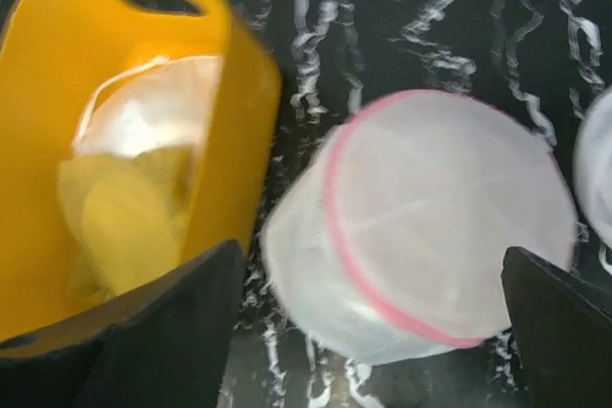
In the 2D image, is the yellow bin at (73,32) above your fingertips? Yes.
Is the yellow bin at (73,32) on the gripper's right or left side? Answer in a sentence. For alignment with the yellow bin at (73,32), the direction of travel is left.
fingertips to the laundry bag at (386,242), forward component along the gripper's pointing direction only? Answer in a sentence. The approach depth from the fingertips to the laundry bag at (386,242) is about 6.7 centimeters.
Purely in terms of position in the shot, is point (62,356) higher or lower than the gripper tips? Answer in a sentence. Point (62,356) is lower in the shot.
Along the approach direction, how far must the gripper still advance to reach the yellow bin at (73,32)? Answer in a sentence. The approach depth from the fingertips to the yellow bin at (73,32) is about 29.6 centimeters.
